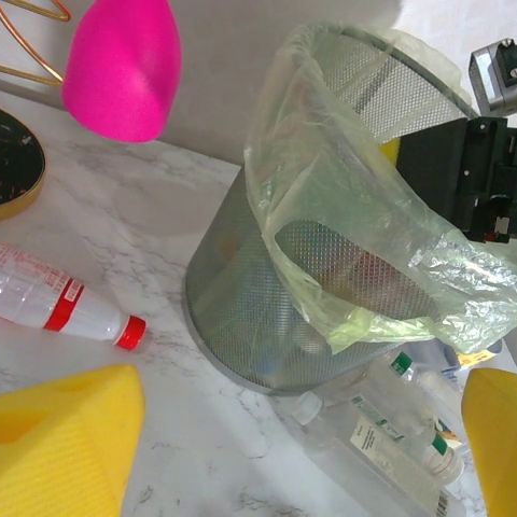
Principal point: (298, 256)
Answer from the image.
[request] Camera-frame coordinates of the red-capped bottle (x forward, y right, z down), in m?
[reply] (0.326, -0.208, 0.028)
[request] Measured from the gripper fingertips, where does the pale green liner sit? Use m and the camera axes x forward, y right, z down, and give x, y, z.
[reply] (0.137, 0.095, -0.016)
